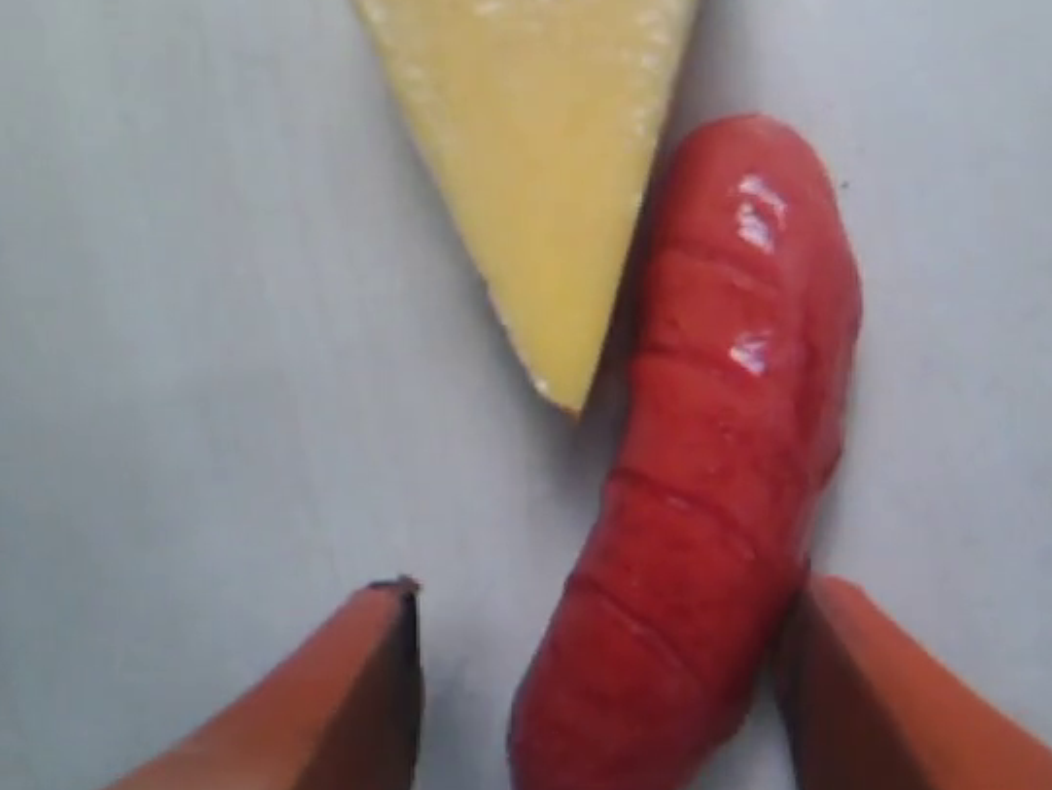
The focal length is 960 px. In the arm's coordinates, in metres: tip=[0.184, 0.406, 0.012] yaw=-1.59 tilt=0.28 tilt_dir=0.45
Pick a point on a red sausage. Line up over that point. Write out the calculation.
Red sausage: at (706, 491)
Going straight down, the gripper lands at: (609, 649)
Gap right in the picture ≈ 0.012 m
Gap up in the picture ≈ 0.022 m
Picture right, in the arm's axes = (cos(yaw), sin(yaw)) = (cos(-1.59), sin(-1.59)) = (-0.019, -1.000)
Picture up, in the arm's axes = (-sin(yaw), cos(yaw)) = (1.000, -0.019)
Move = gap right × picture right + gap up × picture up = 0.012 × (-0.019, -1.000) + 0.022 × (1.000, -0.019) = (0.022, -0.012) m
New position = tip + move = (0.184, 0.406) + (0.022, -0.012) = (0.206, 0.394) m
Length of the move = √(0.022² + (-0.012)²) = 0.025 m
Already lined up (within 0.02 m)? 0.025 ≥ 0.02, so no
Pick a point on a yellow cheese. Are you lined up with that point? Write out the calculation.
Yellow cheese: at (537, 125)
Going straight down, the gripper lands at: (609, 649)
Gap right in the picture ≈ -0.008 m
Gap up in the picture ≈ 0.062 m
Picture right, in the arm's axes = (cos(yaw), sin(yaw)) = (cos(-1.59), sin(-1.59)) = (-0.019, -1.000)
Picture up, in the arm's axes = (-sin(yaw), cos(yaw)) = (1.000, -0.019)
Move = gap right × picture right + gap up × picture up = -0.008 × (-0.019, -1.000) + 0.062 × (1.000, -0.019) = (0.062, 0.007) m
New position = tip + move = (0.184, 0.406) + (0.062, 0.007) = (0.246, 0.413) m
Length of the move = √(0.062² + 0.007²) = 0.062 m
Lined up (within 0.02 m)? 0.062 ≥ 0.02, so no
